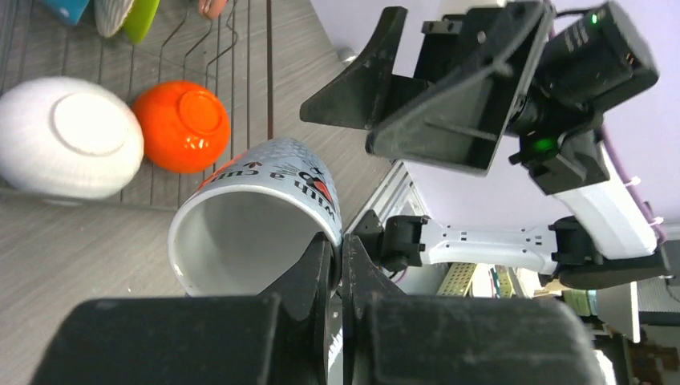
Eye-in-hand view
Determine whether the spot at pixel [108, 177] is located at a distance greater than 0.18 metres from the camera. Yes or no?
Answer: yes
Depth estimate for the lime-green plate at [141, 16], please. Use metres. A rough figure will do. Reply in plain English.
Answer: The camera is separated from the lime-green plate at [141, 16] by 0.34 metres.
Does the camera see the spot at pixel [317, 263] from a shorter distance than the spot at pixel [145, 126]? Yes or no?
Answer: yes
